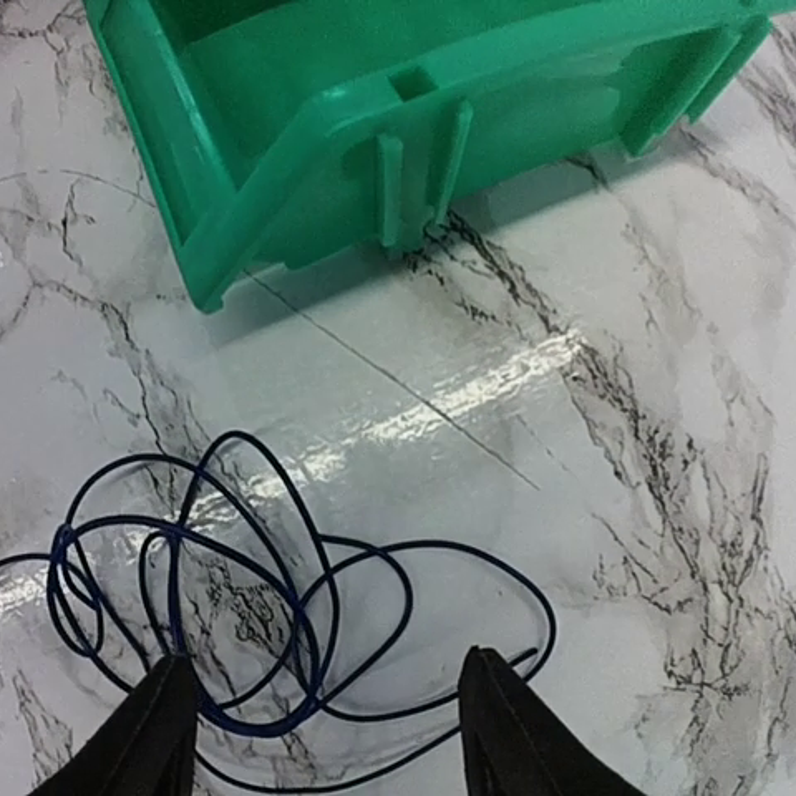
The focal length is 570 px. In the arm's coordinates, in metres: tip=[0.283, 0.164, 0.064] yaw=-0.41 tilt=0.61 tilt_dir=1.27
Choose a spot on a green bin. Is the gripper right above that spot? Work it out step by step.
Green bin: pixel (307, 128)
Spot straight below the gripper: (345, 612)
Error right in the image ≈ -0.002 m
Error up in the image ≈ 0.094 m
Image right, in the arm's axes = (cos(yaw), sin(yaw)) = (cos(-0.41), sin(-0.41)) = (0.917, -0.399)
Image up, in the arm's axes = (-sin(yaw), cos(yaw)) = (0.399, 0.917)
Move = error right × image right + error up × image up = -0.002 × (0.917, -0.399) + 0.094 × (0.399, 0.917) = (0.036, 0.087) m
Target = tip + move = (0.283, 0.164) + (0.036, 0.087) = (0.319, 0.251) m
Length of the move = √(0.036² + 0.087²) = 0.094 m
Lined up (within 0.02 m)? 0.094 ≥ 0.02, so no
